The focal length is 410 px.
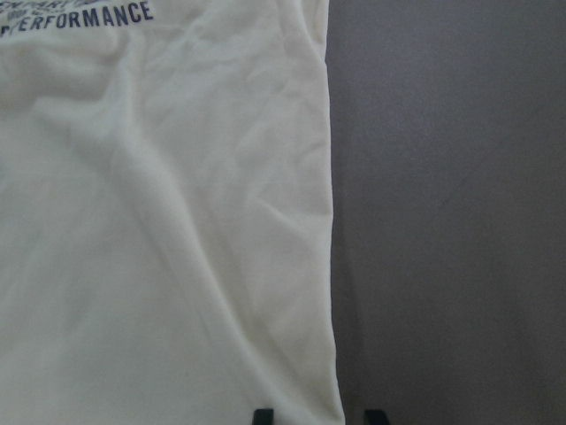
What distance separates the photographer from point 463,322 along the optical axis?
0.171m

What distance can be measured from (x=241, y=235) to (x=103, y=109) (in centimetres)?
10.0

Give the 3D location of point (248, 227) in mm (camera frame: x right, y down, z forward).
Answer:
(-16, 8, 186)

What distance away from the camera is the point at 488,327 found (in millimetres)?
169

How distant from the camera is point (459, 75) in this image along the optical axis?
0.214 meters

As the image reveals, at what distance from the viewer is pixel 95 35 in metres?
0.222

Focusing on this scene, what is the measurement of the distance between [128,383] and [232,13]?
0.196 metres

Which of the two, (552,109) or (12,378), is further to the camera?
(552,109)

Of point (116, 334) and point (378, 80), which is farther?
point (378, 80)

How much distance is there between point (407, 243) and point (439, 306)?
1.18 inches

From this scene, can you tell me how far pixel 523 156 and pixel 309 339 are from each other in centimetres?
13.4

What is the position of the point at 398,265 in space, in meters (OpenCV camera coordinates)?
(0.050, 0.024, 0.180)

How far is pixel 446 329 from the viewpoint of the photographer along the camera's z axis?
17.0cm

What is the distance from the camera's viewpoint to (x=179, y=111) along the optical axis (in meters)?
0.210

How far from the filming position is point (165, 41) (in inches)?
8.91

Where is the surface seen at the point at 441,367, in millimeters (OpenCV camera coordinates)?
(64, 63, 165)

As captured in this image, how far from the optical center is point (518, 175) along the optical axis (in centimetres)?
19.3

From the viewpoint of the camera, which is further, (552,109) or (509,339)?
(552,109)

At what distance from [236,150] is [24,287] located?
11.3 cm

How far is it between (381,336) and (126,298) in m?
0.110

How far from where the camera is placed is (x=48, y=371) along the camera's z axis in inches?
6.62
